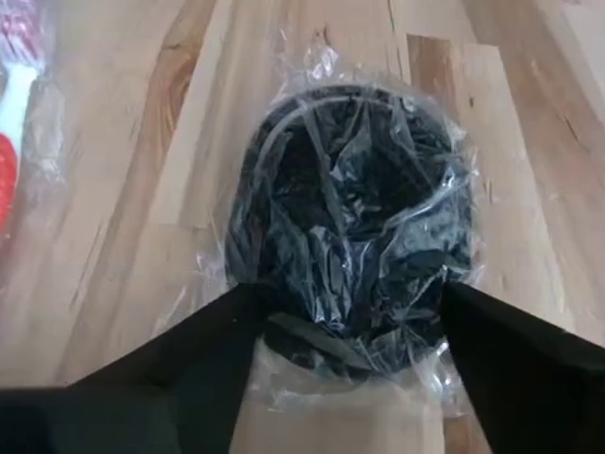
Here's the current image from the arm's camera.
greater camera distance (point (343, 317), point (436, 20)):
point (436, 20)
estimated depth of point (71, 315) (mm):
109
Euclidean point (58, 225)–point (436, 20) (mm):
184
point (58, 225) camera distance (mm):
122
